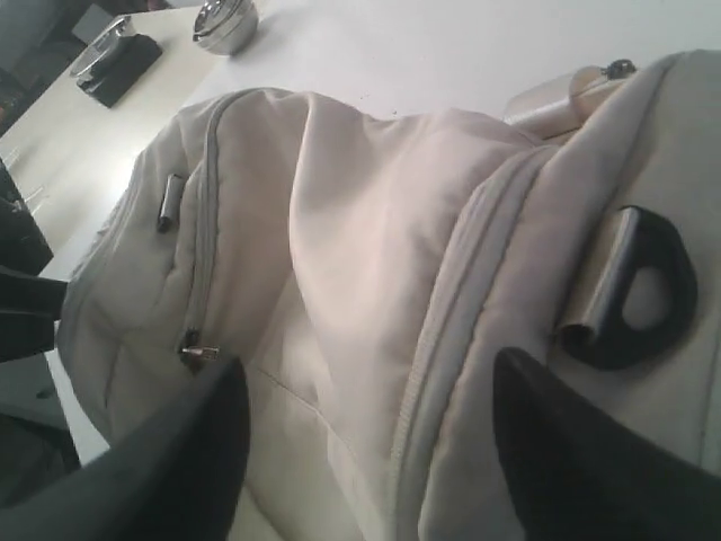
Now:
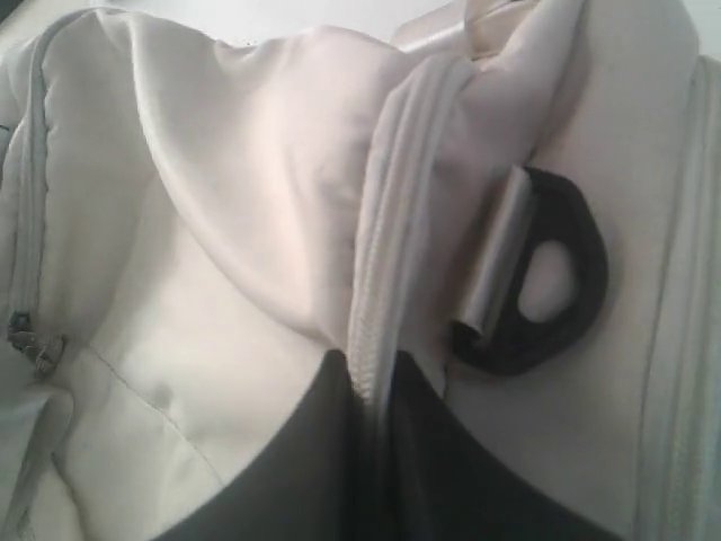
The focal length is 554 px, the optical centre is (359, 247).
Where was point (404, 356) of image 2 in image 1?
on the gripper
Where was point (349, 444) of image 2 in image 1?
on the gripper
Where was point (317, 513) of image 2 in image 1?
on the gripper
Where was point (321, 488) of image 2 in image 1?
on the gripper
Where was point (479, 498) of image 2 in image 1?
on the gripper
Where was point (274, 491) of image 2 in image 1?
on the gripper
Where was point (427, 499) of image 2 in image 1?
on the gripper
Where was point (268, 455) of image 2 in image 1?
on the gripper
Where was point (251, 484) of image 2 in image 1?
on the gripper
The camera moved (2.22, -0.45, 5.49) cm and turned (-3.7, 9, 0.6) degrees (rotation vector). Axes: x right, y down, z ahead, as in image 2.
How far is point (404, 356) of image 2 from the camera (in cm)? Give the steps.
Match in image 1: it moves with the camera, so can't triangulate
Depth ≈ 11.1 cm
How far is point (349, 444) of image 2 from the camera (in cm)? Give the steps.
Match in image 1: it moves with the camera, so can't triangulate
Depth ≈ 9.1 cm
